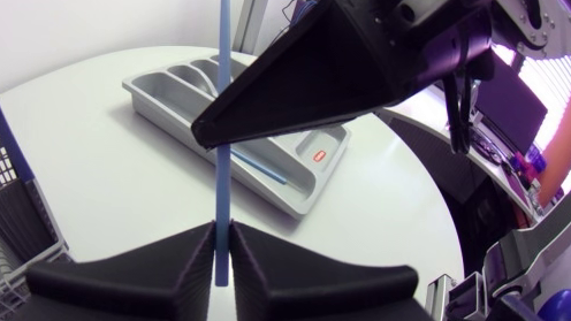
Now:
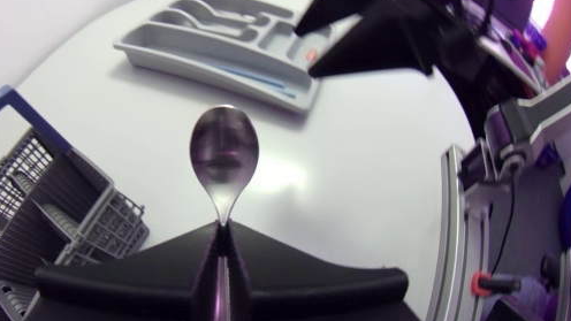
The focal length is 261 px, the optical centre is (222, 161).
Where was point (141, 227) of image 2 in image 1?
hidden
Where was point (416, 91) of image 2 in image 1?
[413, 209]
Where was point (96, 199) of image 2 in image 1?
[45, 242]
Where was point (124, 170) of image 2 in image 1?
[88, 221]
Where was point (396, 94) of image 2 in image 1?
[396, 213]
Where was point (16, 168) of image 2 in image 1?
out of view
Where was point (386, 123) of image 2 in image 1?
[380, 243]
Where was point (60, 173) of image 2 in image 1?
[13, 200]
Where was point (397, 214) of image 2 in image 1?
out of view
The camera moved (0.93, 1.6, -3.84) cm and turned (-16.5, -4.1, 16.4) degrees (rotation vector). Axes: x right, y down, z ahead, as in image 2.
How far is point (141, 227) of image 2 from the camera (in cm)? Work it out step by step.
Same point in image 1: hidden, so can't triangulate
Depth by eye ≈ 26.1 cm
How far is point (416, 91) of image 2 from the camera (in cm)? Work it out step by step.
Same point in image 1: (413, 209)
Lens distortion: too large to triangulate
Depth by eye ≈ 40.3 cm
